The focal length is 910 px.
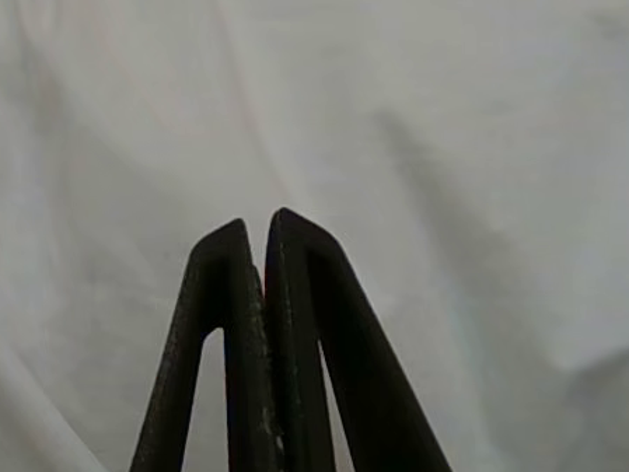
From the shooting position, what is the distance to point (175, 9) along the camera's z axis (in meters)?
0.338

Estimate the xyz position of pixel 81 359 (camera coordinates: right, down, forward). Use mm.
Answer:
(-80, 42, 305)

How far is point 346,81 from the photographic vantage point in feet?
1.069

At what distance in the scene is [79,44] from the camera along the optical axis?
320mm

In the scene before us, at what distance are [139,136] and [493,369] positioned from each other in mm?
142

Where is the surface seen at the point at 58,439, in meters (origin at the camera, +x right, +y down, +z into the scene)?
(-0.087, 0.069, 0.299)

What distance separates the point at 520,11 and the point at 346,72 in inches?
2.71

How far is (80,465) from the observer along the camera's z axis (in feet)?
0.995

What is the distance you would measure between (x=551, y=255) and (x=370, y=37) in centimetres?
9.9

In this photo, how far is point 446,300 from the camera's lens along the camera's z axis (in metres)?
0.317

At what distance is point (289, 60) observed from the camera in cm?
33.1

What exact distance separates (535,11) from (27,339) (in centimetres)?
21.5

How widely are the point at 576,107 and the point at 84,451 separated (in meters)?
0.208

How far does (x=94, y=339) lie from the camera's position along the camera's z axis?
0.304 metres

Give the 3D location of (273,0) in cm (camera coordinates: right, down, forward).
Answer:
(-1.6, -8.7, 34.5)

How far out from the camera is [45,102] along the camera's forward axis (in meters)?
0.314

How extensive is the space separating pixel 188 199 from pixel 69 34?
0.261ft

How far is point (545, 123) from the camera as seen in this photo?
1.084 ft
